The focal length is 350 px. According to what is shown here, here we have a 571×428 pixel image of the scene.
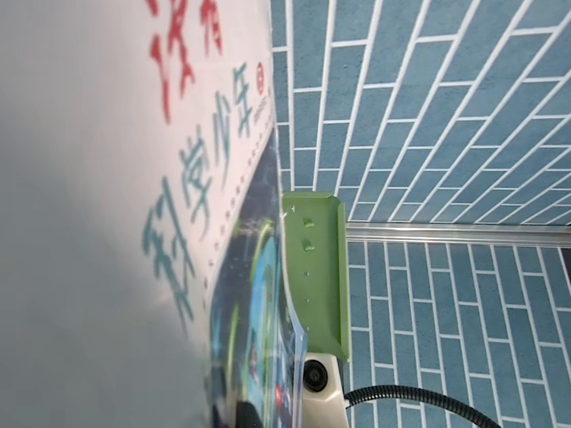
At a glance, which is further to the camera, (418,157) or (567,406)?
(567,406)

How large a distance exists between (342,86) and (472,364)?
58.5 cm

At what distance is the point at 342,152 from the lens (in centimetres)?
57.2

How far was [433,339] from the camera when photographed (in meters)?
0.761

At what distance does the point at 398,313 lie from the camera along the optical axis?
0.779m

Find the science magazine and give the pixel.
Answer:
(190,94)

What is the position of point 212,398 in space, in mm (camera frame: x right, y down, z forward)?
(-18, 42, 82)

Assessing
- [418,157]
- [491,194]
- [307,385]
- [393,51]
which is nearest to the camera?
[307,385]

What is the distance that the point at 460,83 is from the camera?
440 millimetres

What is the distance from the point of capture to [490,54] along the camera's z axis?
1.327 feet

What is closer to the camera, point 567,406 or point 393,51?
point 393,51

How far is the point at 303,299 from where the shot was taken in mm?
422

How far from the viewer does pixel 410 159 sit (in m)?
0.588

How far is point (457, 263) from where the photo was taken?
2.682ft

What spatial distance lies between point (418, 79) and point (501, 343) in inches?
21.98

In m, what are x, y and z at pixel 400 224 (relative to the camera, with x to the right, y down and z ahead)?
(0.241, 0.025, 0.827)

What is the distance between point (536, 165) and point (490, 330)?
32.9cm

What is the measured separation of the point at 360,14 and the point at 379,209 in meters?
0.463
